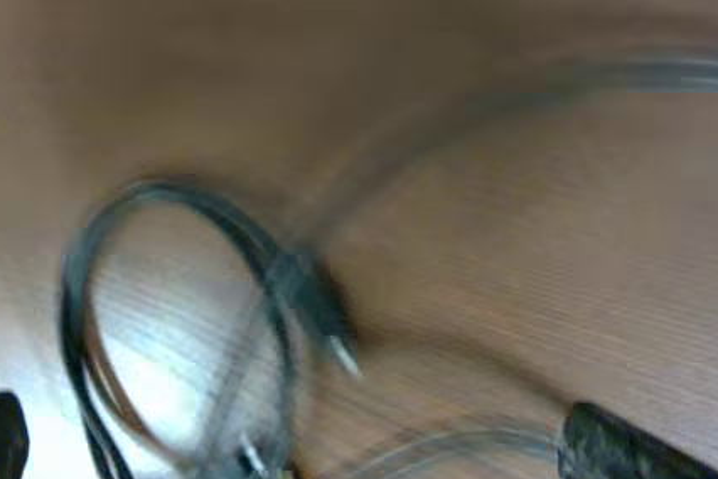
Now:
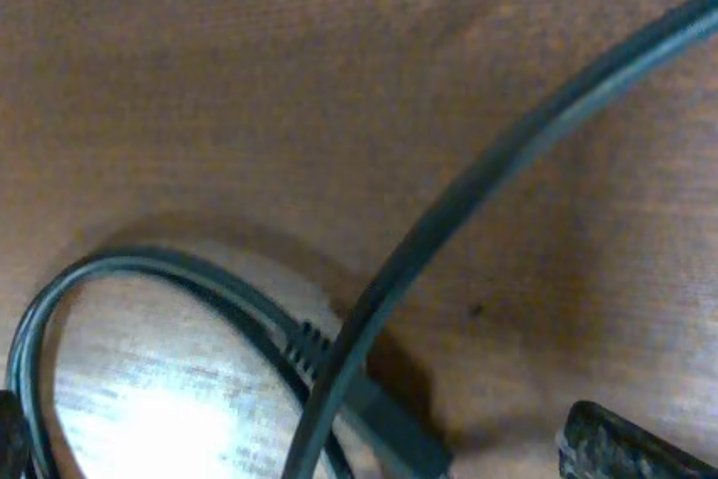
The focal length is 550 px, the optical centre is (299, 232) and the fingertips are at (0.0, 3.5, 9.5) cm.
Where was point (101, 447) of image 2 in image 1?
[122, 329]
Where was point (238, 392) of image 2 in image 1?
[228, 296]
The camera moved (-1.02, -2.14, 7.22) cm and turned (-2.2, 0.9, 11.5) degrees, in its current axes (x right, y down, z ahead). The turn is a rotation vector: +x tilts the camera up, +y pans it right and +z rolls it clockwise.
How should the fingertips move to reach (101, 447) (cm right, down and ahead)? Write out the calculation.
In image 1: (122, 329)
Lens distortion: small
With the camera's turn undone = (122, 329) rotated by (2.2, -0.9, -11.5) degrees = (135, 342)
Disparity in y = 342 − 447 = -105 px
Pixels from centre = 342 − 232 = 110 px
Depth = (focal length × move down − pixels from centre × move ahead) ÷ disparity = (550 × (-2.14) − 110 × 7.22) ÷ (-105) = (-1177 − 794.2) ÷ (-105) = -1971.2 ÷ (-105) = 18.8 cm
Right of the camera = (x − centre x) × depth ÷ focal length = (101 − 299) × 18.8 ÷ 550 = -6.8 cm
Down from the camera = (y − centre y) × depth ÷ focal length = (447 − 232) × 18.8 ÷ 550 = 7.3 cm
From the fingertips = (right, down, depth) − fingertips = (-6.8, 7.3, 18.8) − (0.0, 3.5, 9.5) = (-6.8, 3.8, 9.3) cm
Between the fingers? no
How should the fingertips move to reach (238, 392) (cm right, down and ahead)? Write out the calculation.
In image 1: (228, 296)
Lens distortion: small
With the camera's turn undone = (228, 296) rotated by (2.2, -0.9, -11.5) degrees = (232, 289)
Disparity in y = 289 − 392 = -103 px
Pixels from centre = 289 − 232 = 57 px
Depth = (focal length × move down − pixels from centre × move ahead) ÷ disparity = (550 × (-2.14) − 57 × 7.22) ÷ (-103) = (-1177 − 411.54) ÷ (-103) = -1588.54 ÷ (-103) = 15.4 cm
Right of the camera = (x − centre x) × depth ÷ focal length = (238 − 299) × 15.4 ÷ 550 = -1.7 cm
Down from the camera = (y − centre y) × depth ÷ focal length = (392 − 232) × 15.4 ÷ 550 = 4.5 cm
From the fingertips = (right, down, depth) − fingertips = (-1.7, 4.5, 15.4) − (0.0, 3.5, 9.5) = (-1.7, 1.0, 5.9) cm
Between the fingers? no
